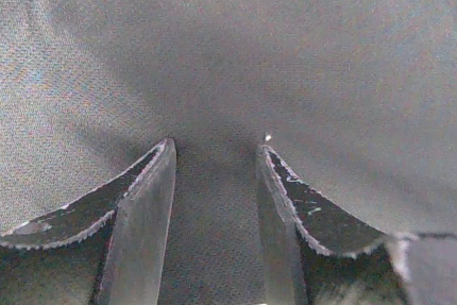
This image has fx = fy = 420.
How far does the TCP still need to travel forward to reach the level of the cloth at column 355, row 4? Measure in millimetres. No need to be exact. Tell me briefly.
Roughly 52 mm ahead of the tips.
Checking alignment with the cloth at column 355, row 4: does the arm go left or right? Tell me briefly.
From what I can see, right.
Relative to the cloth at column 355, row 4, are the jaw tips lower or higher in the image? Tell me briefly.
The jaw tips are lower in the image.
